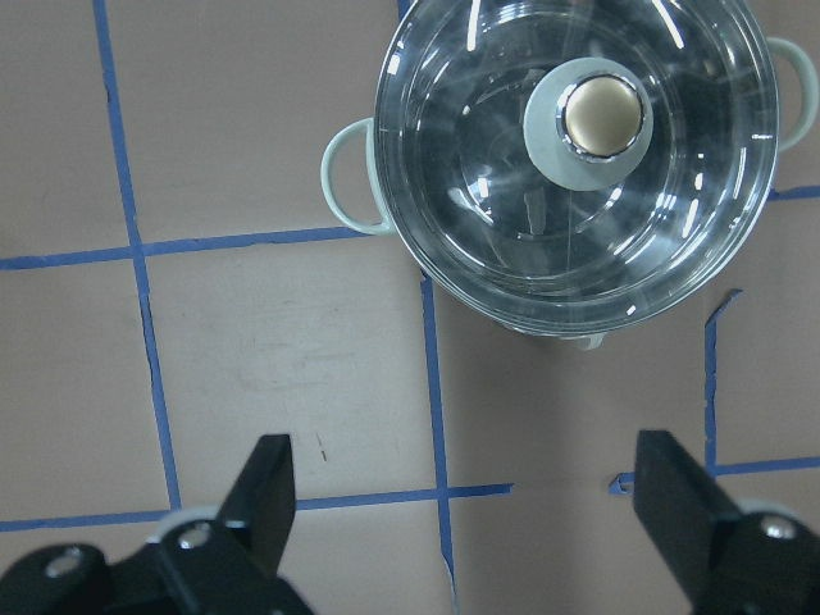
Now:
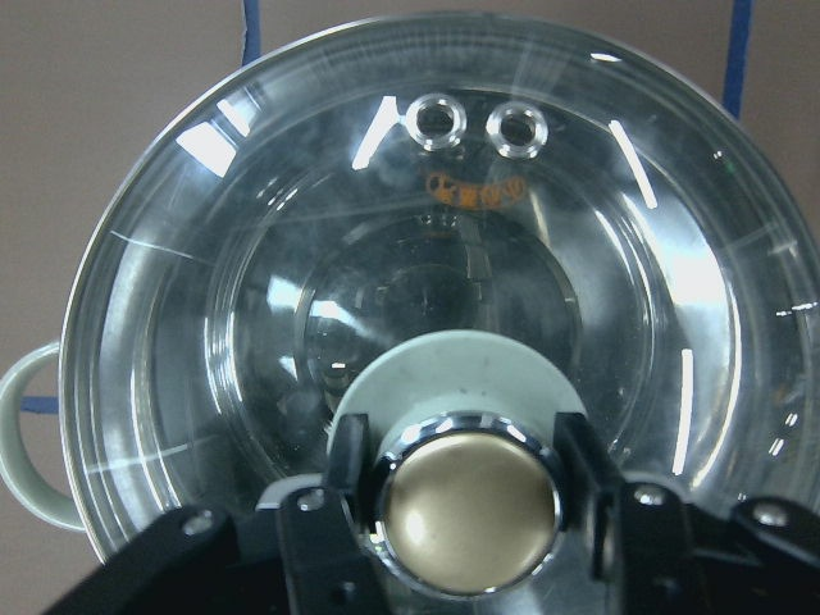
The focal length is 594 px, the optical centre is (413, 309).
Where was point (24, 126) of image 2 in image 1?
[266, 76]
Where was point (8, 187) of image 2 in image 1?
[258, 115]
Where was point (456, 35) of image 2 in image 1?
out of view
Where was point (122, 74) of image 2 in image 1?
[324, 38]
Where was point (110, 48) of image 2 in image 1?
[316, 22]
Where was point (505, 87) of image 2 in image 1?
out of view
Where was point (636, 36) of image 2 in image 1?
out of view
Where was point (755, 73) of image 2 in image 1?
out of view
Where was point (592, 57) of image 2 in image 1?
out of view
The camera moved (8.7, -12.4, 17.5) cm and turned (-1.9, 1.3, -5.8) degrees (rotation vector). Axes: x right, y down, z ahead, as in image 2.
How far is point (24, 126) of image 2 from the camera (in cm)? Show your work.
In image 1: (266, 76)
Lens distortion: small
With the camera's turn undone = (266, 76) rotated by (1.9, -1.3, 5.8) degrees = (275, 37)
Parallax in x = 275 - 24 = 251 px
Pixels from centre = 275 - 413 = -138 px
Depth = (focal length · move right - pixels from centre · move ahead) / parallax = (594 · 8.7 - (-138) · 17.5) / 251 = (5167.8 - (-2415)) / 251 = 7582.8 / 251 = 30.2 cm
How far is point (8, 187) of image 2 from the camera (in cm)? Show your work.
In image 1: (258, 115)
Lens distortion: small
With the camera's turn undone = (258, 115) rotated by (1.9, -1.3, 5.8) degrees = (263, 76)
Parallax in x = 263 - 8 = 255 px
Pixels from centre = 263 - 413 = -150 px
Depth = (focal length · move right - pixels from centre · move ahead) / parallax = (594 · 8.7 - (-150) · 17.5) / 255 = (5167.8 - (-2625)) / 255 = 7792.8 / 255 = 30.6 cm
